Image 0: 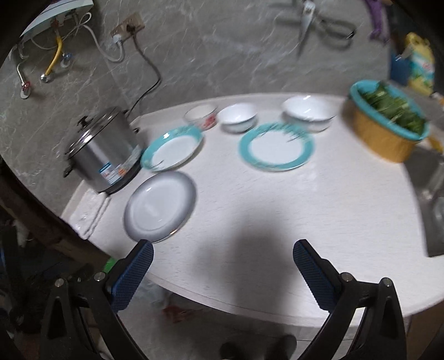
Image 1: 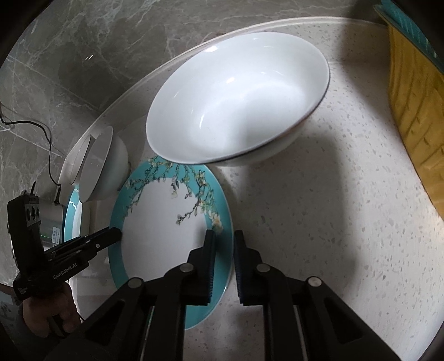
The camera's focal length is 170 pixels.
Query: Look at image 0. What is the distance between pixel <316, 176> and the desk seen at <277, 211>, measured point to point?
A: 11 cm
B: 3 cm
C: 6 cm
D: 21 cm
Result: A
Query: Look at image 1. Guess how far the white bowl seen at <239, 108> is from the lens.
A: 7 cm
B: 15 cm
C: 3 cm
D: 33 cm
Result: B
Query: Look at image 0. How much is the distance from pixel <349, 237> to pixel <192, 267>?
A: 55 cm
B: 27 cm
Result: B
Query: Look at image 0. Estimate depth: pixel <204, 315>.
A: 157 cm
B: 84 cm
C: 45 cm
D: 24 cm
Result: B
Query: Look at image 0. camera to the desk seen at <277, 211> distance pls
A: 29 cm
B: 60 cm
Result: A
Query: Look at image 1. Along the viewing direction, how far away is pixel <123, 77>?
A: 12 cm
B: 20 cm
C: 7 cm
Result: B
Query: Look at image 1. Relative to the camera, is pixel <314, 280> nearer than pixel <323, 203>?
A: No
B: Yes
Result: B
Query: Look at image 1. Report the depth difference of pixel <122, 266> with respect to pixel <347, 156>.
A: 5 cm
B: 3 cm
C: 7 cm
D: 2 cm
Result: C
